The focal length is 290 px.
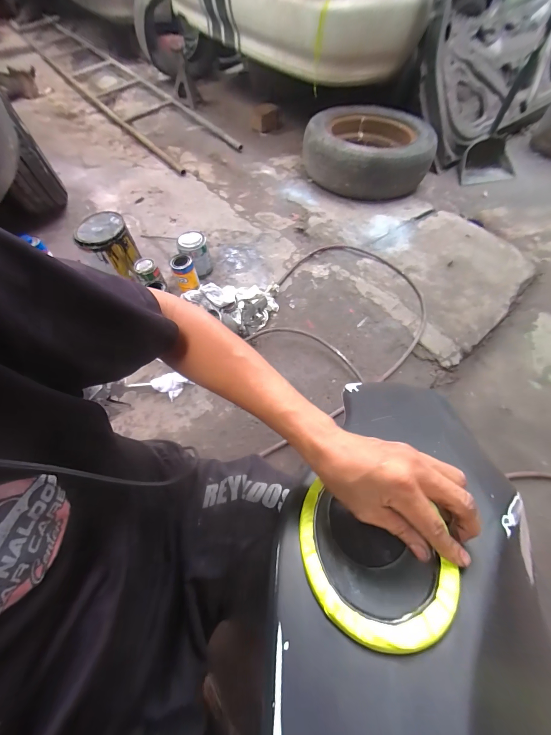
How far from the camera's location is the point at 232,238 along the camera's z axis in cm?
115.9

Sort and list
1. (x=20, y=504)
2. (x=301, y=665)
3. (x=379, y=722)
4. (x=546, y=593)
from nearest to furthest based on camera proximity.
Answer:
(x=20, y=504) < (x=379, y=722) < (x=301, y=665) < (x=546, y=593)

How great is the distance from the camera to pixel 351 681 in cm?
21.4

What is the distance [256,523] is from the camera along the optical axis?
13.52 inches

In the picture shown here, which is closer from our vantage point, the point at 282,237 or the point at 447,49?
the point at 282,237

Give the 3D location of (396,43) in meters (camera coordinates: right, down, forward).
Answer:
(0.533, -1.425, 1.256)

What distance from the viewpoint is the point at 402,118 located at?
141.9cm

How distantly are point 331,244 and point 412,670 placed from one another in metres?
1.11

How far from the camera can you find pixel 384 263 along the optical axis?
1074 millimetres

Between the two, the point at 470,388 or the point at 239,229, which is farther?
the point at 239,229

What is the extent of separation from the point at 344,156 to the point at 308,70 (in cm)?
48.6

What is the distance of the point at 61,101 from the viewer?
1.91 metres

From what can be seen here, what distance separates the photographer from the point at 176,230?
1193mm

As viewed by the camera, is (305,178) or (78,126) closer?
(305,178)

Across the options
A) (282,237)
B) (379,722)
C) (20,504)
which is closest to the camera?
(20,504)

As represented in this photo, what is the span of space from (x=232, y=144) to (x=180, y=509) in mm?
1748

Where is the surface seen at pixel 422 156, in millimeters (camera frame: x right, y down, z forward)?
(619, -885, 1197)

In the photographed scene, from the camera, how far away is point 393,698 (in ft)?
0.67

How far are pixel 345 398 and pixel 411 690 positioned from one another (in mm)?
371

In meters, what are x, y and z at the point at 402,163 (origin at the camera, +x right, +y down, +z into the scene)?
(0.526, -0.848, 1.186)

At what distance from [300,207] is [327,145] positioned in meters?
0.24

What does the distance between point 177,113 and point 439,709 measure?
8.110 ft

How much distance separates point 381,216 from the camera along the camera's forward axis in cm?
120.2
